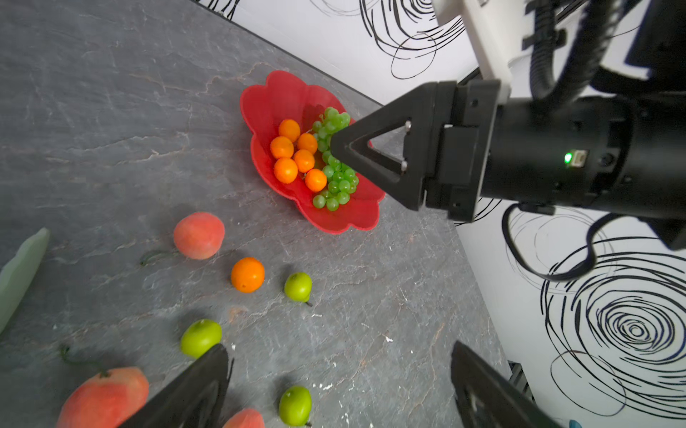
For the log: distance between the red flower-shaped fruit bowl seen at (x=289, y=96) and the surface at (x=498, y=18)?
Estimated: 30.7 cm.
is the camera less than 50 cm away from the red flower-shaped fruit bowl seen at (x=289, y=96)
yes
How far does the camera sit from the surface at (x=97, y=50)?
Roughly 25.3 cm.
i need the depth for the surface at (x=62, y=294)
Depth: 17.6 cm.
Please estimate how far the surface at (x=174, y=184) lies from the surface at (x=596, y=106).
Looks like 33.0 cm.
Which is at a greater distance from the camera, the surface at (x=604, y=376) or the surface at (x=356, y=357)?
My answer is the surface at (x=604, y=376).
